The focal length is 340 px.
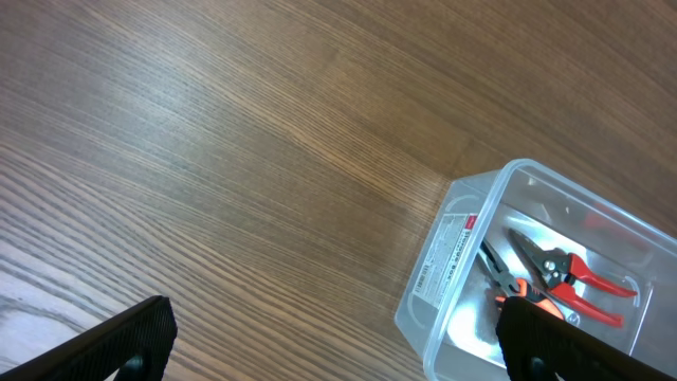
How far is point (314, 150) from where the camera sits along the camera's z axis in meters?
0.33

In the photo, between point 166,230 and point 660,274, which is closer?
point 166,230

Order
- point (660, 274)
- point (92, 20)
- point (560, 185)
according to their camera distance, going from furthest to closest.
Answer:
1. point (660, 274)
2. point (92, 20)
3. point (560, 185)

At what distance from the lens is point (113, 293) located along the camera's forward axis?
29.1 centimetres

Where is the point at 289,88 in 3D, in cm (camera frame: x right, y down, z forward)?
(-4.7, -9.8, 32.4)

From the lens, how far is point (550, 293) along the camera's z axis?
1.204 feet

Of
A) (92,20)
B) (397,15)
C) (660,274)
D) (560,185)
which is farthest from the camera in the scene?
(660,274)

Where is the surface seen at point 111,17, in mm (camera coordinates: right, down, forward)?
(-198, -152, 296)

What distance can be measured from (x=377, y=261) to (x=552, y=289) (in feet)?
0.64

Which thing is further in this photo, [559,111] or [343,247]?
[559,111]

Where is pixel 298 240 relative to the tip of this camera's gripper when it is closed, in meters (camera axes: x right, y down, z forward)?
(-0.037, 0.012, 0.228)

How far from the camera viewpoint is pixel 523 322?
84 millimetres

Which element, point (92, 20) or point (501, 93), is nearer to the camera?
point (92, 20)

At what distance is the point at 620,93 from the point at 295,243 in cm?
41.6

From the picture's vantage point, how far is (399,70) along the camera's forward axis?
13.66 inches

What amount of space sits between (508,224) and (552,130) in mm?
120

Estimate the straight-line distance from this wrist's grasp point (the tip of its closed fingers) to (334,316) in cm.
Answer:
24.9

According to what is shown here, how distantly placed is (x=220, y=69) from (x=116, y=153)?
116 millimetres

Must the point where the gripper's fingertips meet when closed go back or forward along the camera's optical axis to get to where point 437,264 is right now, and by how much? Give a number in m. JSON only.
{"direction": "forward", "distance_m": 0.200}

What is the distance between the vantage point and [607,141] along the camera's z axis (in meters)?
0.40

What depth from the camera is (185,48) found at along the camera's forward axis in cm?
30.7

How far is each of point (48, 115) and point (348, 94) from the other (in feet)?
0.85

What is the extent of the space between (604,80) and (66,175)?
0.56 meters

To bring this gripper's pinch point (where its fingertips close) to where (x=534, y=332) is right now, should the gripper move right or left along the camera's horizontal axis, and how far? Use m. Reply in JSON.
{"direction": "right", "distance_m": 0.046}

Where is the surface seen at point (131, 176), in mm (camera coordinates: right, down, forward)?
(-179, -13, 295)

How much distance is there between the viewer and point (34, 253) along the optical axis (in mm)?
280

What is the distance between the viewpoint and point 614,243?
35.5cm
